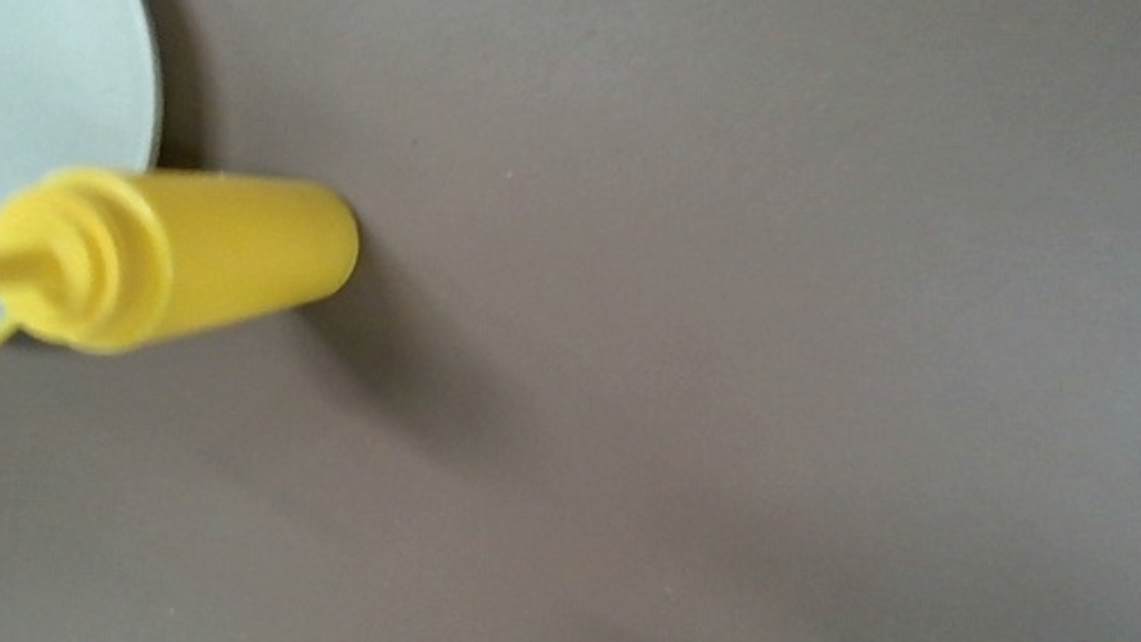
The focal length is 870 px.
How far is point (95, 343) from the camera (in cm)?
21.5
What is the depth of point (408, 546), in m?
0.37
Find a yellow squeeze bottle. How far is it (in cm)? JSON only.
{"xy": [109, 262], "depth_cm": 20.9}
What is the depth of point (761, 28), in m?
0.30
